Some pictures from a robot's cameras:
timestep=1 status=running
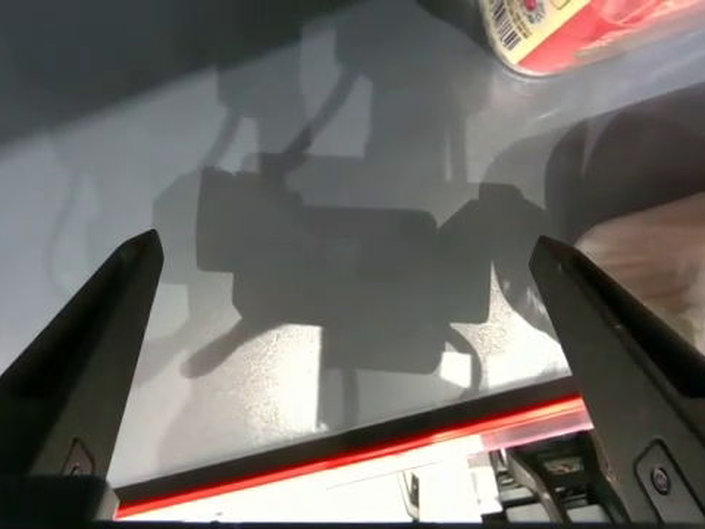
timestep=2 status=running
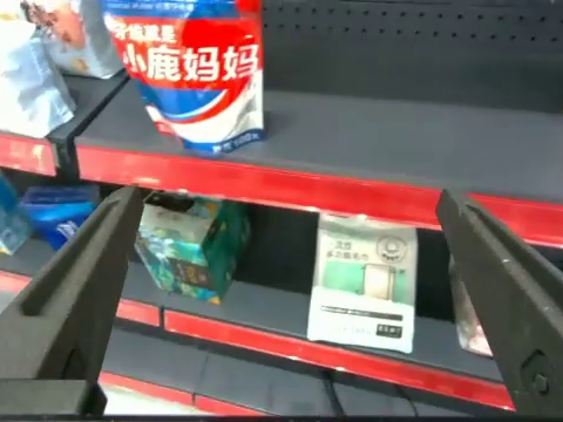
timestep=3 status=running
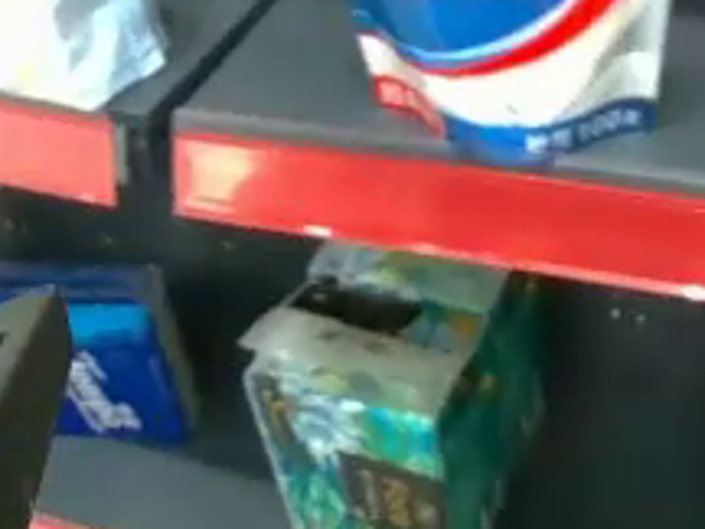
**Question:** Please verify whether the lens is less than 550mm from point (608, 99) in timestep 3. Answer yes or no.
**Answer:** Yes

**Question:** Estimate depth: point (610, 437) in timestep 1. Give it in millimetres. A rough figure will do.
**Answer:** 100

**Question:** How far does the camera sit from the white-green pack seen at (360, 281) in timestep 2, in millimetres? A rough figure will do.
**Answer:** 661

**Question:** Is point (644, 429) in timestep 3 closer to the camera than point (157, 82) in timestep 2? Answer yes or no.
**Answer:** No

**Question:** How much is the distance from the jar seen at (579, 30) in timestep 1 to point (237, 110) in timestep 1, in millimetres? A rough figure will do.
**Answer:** 104

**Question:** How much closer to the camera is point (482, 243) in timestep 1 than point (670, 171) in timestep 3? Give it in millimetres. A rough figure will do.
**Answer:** 260

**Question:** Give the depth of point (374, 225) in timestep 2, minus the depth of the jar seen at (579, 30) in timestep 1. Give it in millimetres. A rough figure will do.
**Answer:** 576

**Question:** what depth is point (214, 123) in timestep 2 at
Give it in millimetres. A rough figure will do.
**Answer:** 374

